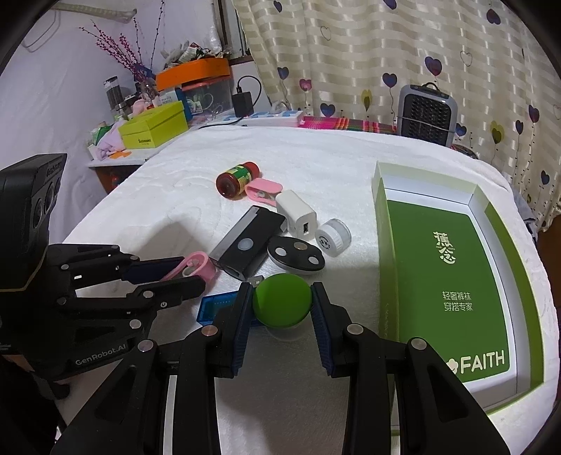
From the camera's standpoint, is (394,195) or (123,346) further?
(394,195)

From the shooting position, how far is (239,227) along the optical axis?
0.651ft

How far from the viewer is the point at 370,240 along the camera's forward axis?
0.180 m

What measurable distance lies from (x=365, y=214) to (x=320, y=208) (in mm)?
47

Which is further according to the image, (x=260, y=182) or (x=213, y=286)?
(x=260, y=182)

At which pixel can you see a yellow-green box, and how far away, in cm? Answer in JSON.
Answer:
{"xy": [154, 128], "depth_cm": 49.9}

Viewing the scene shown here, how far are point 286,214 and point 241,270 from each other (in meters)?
0.062

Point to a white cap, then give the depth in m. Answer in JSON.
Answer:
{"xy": [333, 237], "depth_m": 0.160}

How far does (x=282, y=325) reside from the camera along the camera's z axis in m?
0.100

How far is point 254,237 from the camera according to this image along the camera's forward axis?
0.174 meters

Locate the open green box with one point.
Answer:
(380, 223)

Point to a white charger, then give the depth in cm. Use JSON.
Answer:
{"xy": [298, 217], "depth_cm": 17.0}

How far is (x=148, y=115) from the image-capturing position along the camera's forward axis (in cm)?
52.3

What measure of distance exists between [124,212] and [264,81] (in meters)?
0.628

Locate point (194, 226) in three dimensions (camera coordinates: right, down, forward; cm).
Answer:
(-9.3, -0.9, 22.3)

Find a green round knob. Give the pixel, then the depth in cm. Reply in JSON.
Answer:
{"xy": [280, 297], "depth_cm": 10.9}

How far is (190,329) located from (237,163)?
0.808 feet

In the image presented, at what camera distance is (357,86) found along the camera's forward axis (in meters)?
0.512

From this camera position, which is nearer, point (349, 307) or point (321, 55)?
point (349, 307)

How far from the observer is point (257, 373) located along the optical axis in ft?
0.381

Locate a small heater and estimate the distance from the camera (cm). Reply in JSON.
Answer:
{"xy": [426, 116], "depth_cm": 27.5}

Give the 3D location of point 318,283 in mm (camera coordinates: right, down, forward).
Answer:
(21, 26, 112)

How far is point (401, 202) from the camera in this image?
207 millimetres
